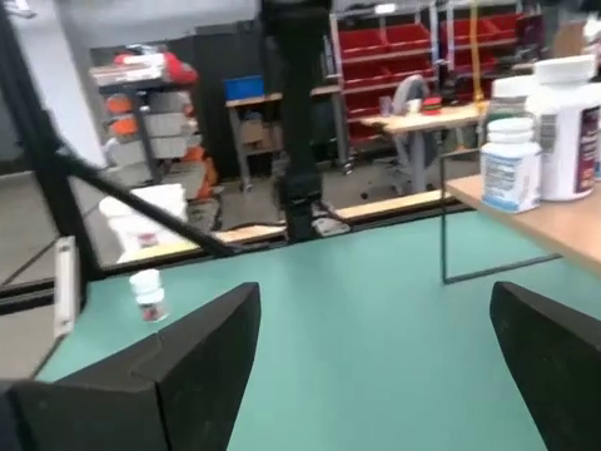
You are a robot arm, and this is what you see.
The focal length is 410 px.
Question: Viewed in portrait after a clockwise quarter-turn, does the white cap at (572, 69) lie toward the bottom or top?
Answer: bottom

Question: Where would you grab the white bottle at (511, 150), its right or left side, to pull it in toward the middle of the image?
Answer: left

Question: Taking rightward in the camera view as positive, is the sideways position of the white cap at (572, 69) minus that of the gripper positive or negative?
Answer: positive

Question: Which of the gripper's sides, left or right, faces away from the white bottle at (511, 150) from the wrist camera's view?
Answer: left

